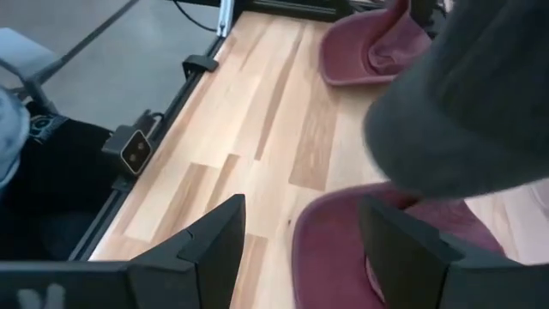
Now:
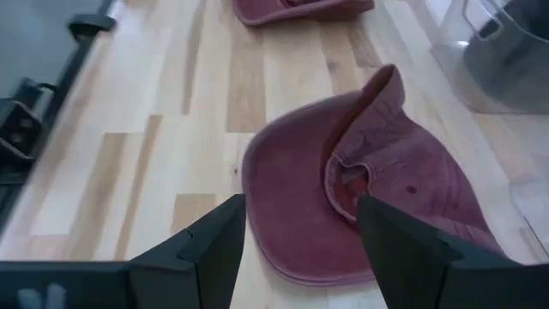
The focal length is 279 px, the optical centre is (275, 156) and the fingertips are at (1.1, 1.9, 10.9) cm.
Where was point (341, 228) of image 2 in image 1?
[373, 303]
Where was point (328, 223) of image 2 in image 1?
[361, 296]
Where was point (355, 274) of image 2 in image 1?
out of view
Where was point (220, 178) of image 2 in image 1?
[275, 224]
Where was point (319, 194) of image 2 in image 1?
[359, 265]
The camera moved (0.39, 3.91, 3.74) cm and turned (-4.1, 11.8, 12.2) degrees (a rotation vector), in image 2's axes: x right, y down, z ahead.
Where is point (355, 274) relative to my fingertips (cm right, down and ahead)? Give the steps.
Same point in image 1: out of view, so can't triangulate
Depth ≈ 20.2 cm
Right of the camera = (x − centre x) × depth / focal length = (355 − 275) × 20.2 / 279 = 5.8 cm
Down from the camera = (y − centre y) × depth / focal length = (274 − 156) × 20.2 / 279 = 8.5 cm
Offset = (right, down, depth) − fingertips = (5.8, 8.5, 20.2) − (1.1, 1.9, 10.9) = (4.7, 6.6, 9.3) cm
Between the fingers? no
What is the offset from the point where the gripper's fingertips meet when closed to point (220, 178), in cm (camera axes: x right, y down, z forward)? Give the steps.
Same point in image 1: (275, 224)
Lens distortion: small
Corrected for the turn = (275, 224) rotated by (4.1, -11.8, -12.2) degrees = (230, 209)
Disparity in y = 209 − 178 = 31 px
Pixels from centre = 209 − 156 = 53 px
Depth = (focal length × move down − pixels from centre × move ahead) / disparity = (279 × 3.91 − 53 × 3.74) / 31 = (1090.89 − 198.22) / 31 = 892.67 / 31 = 28.8 cm
Right of the camera = (x − centre x) × depth / focal length = (220 − 275) × 28.8 / 279 = -5.7 cm
Down from the camera = (y − centre y) × depth / focal length = (178 − 156) × 28.8 / 279 = 2.3 cm
Offset = (right, down, depth) − fingertips = (-5.7, 2.3, 28.8) − (1.1, 1.9, 10.9) = (-6.8, 0.4, 17.9) cm
Between the fingers? no
